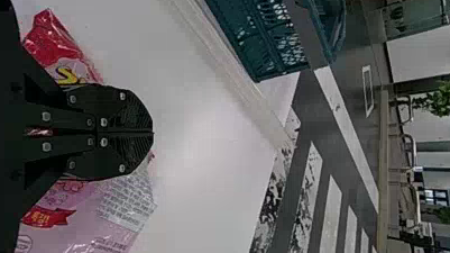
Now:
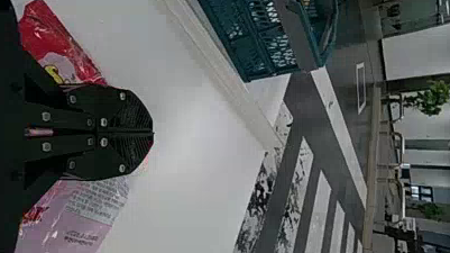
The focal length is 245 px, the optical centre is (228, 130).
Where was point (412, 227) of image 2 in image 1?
[428, 233]
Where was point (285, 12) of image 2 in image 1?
[295, 8]
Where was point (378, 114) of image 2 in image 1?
[386, 116]
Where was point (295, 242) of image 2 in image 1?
[308, 249]
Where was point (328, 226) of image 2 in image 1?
[340, 232]
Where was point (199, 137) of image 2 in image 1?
[210, 138]
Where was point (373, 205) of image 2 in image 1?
[386, 209]
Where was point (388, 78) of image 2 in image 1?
[395, 80]
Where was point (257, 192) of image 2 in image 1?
[267, 199]
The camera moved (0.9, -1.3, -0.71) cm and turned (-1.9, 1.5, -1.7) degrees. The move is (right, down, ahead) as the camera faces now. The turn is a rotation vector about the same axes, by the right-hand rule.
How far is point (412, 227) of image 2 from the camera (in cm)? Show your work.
Same point in image 1: (428, 233)
Lens distortion: small
Corrected for the turn = (428, 233) rotated by (1.9, -1.5, 1.7) degrees = (412, 227)
Disparity in x = 412 - 412 = 0 px, too small to triangulate
Depth ≈ 703.9 cm
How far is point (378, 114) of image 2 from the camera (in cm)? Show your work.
Same point in image 1: (386, 116)
Lens distortion: small
Corrected for the turn = (386, 116) rotated by (1.9, -1.5, 1.7) degrees = (378, 113)
Disparity in y = 113 - 114 = -1 px, too small to triangulate
Depth ≈ 682.8 cm
